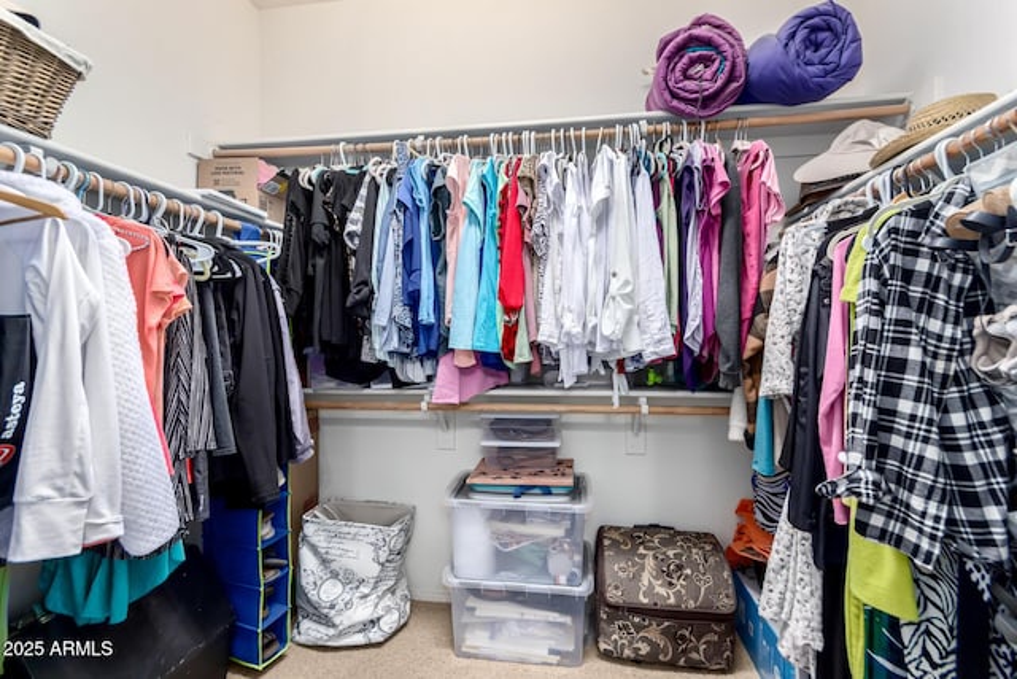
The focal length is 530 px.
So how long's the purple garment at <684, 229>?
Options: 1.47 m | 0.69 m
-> 0.69 m
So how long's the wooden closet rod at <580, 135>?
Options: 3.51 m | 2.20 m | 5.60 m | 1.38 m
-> 2.20 m
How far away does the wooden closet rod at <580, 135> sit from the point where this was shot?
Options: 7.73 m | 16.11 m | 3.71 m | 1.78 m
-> 1.78 m
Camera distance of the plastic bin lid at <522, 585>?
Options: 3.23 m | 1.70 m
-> 1.70 m
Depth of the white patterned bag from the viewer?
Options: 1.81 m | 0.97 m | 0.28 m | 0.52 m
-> 1.81 m
